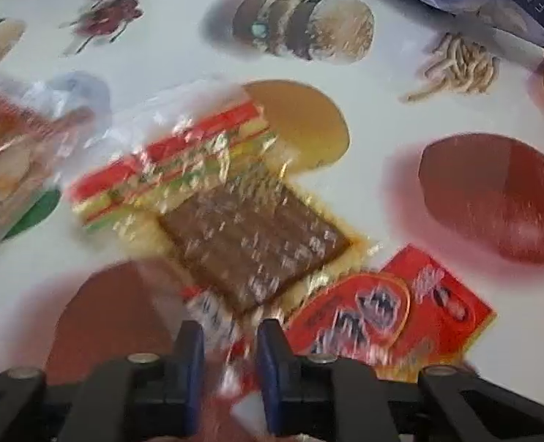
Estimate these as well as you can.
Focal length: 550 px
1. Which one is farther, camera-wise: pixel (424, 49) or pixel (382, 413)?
Pixel (424, 49)
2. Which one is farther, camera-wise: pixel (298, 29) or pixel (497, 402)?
Pixel (298, 29)
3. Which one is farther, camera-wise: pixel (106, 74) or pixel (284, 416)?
Pixel (106, 74)
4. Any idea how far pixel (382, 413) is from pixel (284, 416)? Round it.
1 inch
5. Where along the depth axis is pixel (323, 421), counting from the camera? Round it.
4 inches
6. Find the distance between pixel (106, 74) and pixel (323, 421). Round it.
9 inches
